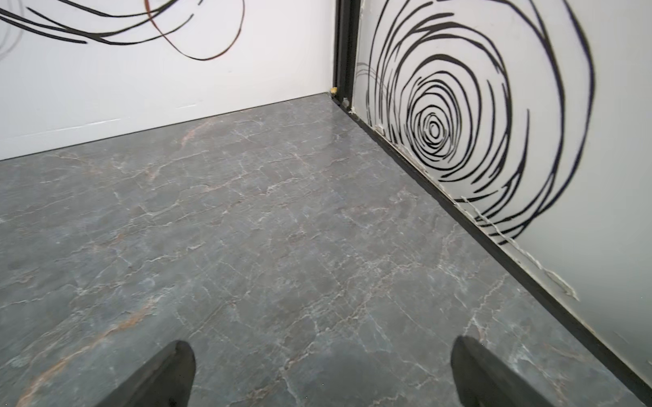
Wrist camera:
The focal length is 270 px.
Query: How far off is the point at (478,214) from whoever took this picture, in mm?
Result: about 322 mm
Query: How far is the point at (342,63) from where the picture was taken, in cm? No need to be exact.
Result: about 46 cm
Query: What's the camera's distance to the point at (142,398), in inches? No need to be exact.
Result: about 3 in
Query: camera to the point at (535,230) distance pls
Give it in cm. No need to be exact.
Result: about 27 cm
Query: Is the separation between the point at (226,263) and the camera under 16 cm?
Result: no
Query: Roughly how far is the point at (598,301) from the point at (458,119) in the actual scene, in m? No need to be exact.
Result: about 0.20 m
